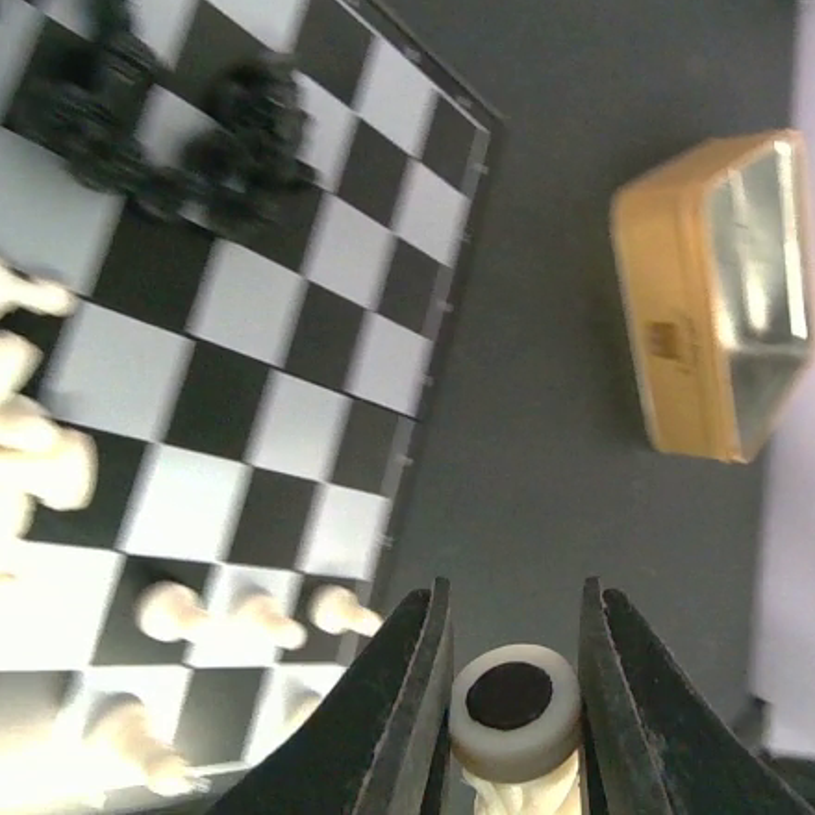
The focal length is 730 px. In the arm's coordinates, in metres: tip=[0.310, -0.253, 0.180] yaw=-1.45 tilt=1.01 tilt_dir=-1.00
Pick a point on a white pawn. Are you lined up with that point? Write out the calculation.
White pawn: pixel (336, 612)
Going straight down, the gripper lands at: (519, 626)
Offset right in the picture ≈ 0.088 m (measured parallel to the ground, though from here the point appears left of the landing spot)
Offset up in the picture ≈ -0.061 m
Picture right, in the arm's axes = (cos(yaw), sin(yaw)) = (cos(-1.45), sin(-1.45)) = (0.121, -0.993)
Picture up, in the arm's axes = (-sin(yaw), cos(yaw)) = (0.993, 0.121)
Move = offset right · picture right + offset up · picture up = 0.088 · (0.121, -0.993) + (-0.061) · (0.993, 0.121) = (-0.050, -0.095) m
Goal = tip + move = (0.310, -0.253) + (-0.050, -0.095) = (0.260, -0.348) m
Length of the move = √((-0.050)² + (-0.095)²) = 0.107 m
Lined up (within 0.02 m)? 0.107 ≥ 0.02, so no
